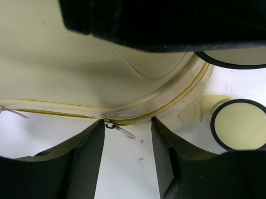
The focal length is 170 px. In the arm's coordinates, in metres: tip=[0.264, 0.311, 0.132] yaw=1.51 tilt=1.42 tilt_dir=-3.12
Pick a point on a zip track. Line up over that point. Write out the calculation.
Zip track: pixel (181, 94)
Going straight down, the gripper lands at: (128, 121)
Error right in the picture ~ 0.051 m
Error up in the picture ~ 0.010 m
Picture right, in the arm's axes = (cos(yaw), sin(yaw)) = (cos(1.51), sin(1.51)) = (0.061, 0.998)
Picture up, in the arm's axes = (-sin(yaw), cos(yaw)) = (-0.998, 0.061)
Move = error right * picture right + error up * picture up = 0.051 * (0.061, 0.998) + 0.010 * (-0.998, 0.061) = (-0.007, 0.052) m
New position = tip + move = (0.264, 0.311) + (-0.007, 0.052) = (0.257, 0.363) m
Distance to move = sqrt((-0.007)**2 + 0.052**2) = 0.052 m
Lined up to begin with (within 0.02 m)? 0.052 >= 0.02, so no
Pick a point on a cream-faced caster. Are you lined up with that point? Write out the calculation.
Cream-faced caster: pixel (239, 126)
Going straight down, the gripper lands at: (128, 121)
Error right in the picture ~ 0.088 m
Error up in the picture ~ -0.003 m
Picture right, in the arm's axes = (cos(yaw), sin(yaw)) = (cos(1.51), sin(1.51)) = (0.061, 0.998)
Picture up, in the arm's axes = (-sin(yaw), cos(yaw)) = (-0.998, 0.061)
Move = error right * picture right + error up * picture up = 0.088 * (0.061, 0.998) + (-0.003) * (-0.998, 0.061) = (0.008, 0.088) m
New position = tip + move = (0.264, 0.311) + (0.008, 0.088) = (0.272, 0.399) m
Distance to move = sqrt(0.008**2 + 0.088**2) = 0.088 m
Lined up (within 0.02 m)? 0.088 >= 0.02, so no
